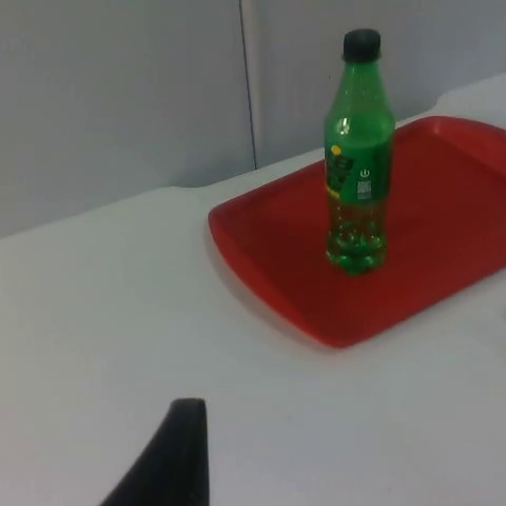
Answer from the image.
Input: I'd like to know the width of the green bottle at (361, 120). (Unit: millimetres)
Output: 58 millimetres
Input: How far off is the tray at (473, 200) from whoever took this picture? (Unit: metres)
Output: 0.735 metres
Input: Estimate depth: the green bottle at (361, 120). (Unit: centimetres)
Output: 55.2 centimetres
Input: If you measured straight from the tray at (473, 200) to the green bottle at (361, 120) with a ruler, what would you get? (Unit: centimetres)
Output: 25.1 centimetres
